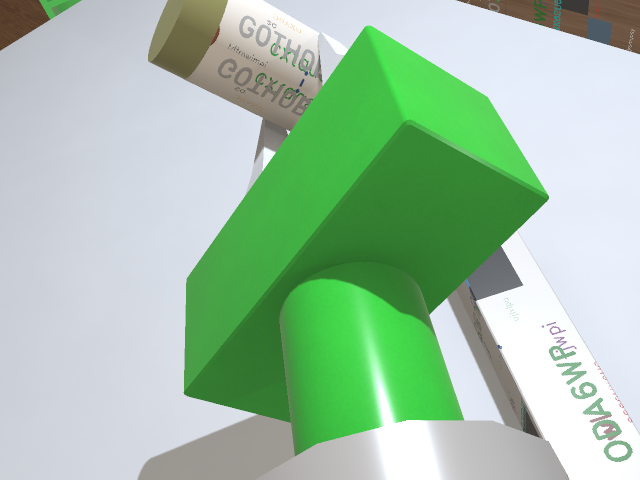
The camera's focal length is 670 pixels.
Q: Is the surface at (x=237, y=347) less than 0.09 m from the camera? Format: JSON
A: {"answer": false}
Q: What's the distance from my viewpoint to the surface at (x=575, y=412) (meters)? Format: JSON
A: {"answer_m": 0.339}
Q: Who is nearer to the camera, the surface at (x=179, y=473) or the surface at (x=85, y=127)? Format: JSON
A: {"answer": "surface at (x=179, y=473)"}
